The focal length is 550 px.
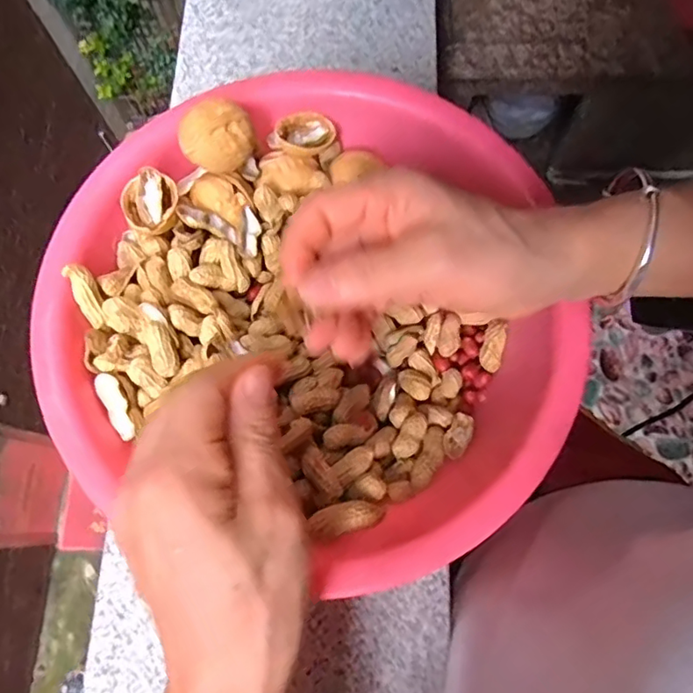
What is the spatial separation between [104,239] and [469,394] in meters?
0.22

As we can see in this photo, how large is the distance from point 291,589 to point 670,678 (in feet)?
0.36

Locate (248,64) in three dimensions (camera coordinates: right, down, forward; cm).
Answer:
(-7.3, -21.2, 41.4)

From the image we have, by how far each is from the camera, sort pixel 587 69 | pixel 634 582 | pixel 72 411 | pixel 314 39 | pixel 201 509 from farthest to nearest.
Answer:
pixel 587 69, pixel 314 39, pixel 72 411, pixel 634 582, pixel 201 509

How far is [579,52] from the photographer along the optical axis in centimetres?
61.5

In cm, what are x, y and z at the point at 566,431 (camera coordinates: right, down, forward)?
(9.9, 3.8, 24.9)

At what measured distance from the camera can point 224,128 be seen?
0.924 ft

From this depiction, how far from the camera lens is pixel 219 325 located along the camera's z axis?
0.28 m

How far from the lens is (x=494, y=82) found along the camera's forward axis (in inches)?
24.84

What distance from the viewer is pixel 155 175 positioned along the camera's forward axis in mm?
294

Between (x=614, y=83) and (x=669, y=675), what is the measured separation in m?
0.64

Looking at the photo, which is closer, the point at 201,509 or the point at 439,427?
the point at 201,509

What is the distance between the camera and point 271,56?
1.366ft

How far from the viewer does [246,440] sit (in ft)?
0.62

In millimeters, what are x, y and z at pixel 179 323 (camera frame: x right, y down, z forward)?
(-83, -12, 276)

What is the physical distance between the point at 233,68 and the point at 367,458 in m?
0.31

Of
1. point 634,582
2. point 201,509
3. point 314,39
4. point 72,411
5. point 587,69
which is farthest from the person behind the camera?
point 587,69

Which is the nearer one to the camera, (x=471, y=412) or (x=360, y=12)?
(x=471, y=412)

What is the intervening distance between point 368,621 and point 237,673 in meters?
0.15

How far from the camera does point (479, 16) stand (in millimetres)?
697

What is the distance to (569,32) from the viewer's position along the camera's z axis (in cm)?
65.5

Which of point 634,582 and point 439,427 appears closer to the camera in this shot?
point 634,582
